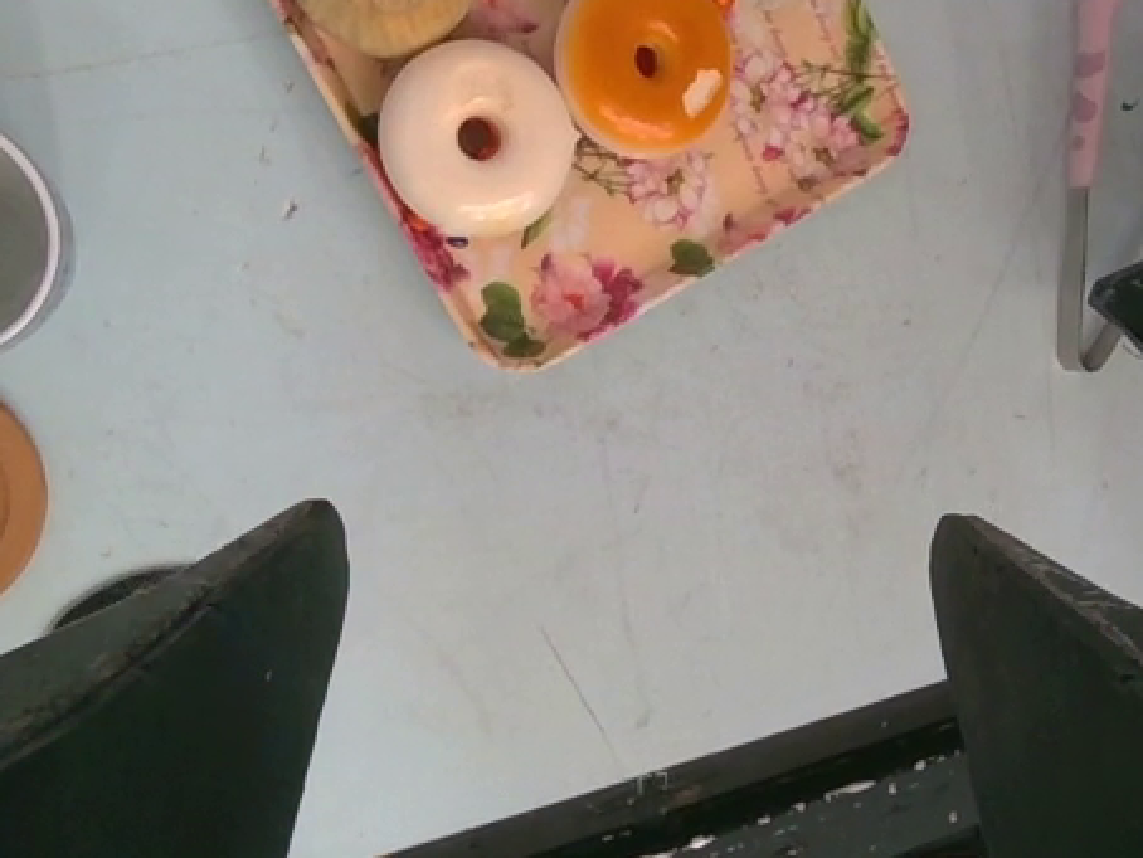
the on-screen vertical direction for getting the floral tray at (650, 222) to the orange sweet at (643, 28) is up
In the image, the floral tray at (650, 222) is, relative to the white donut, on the right.
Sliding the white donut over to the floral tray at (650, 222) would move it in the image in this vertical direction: down.
